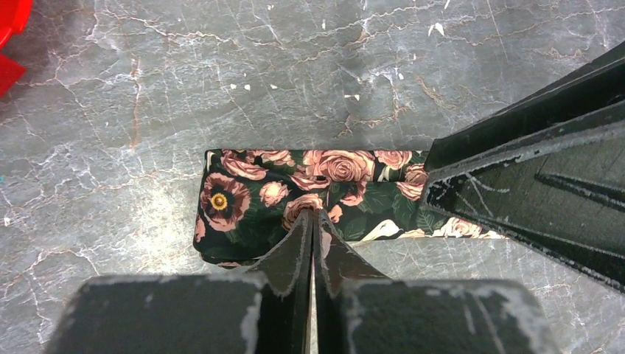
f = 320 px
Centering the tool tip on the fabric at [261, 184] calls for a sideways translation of 25mm to the left.
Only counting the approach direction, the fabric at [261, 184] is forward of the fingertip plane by 15mm.
